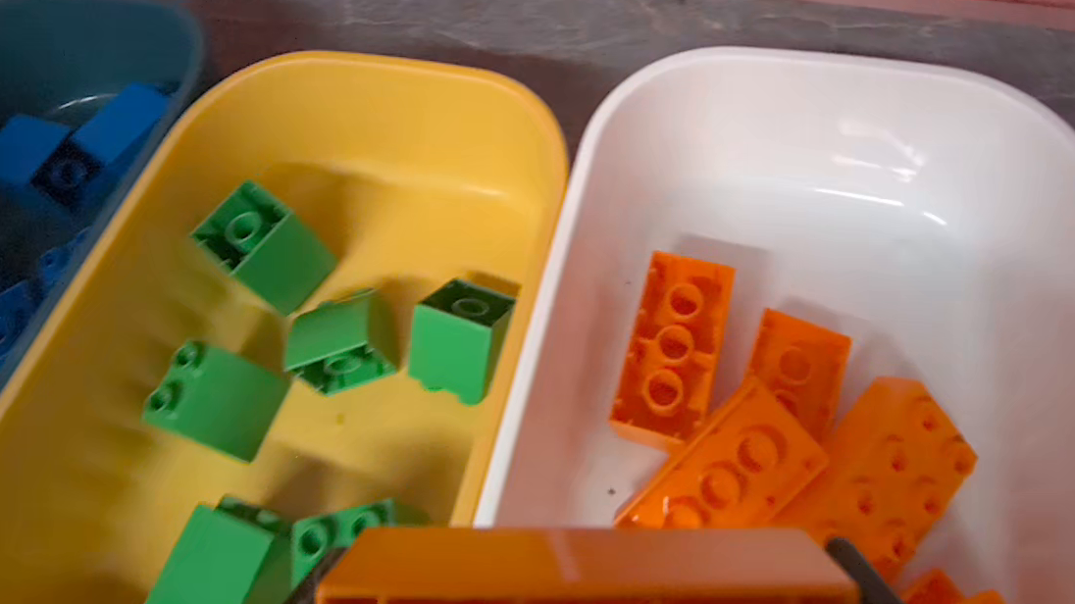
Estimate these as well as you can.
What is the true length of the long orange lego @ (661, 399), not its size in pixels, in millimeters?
Maybe 67 millimeters.
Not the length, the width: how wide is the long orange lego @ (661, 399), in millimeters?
Just about 31 millimeters.
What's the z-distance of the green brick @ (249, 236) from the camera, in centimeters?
26.7 centimeters.
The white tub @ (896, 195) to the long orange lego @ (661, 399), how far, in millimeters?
About 123 millimeters, straight-line.
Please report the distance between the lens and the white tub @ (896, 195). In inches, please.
10.4 inches or so.
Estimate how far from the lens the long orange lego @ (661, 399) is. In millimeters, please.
Close to 233 millimeters.
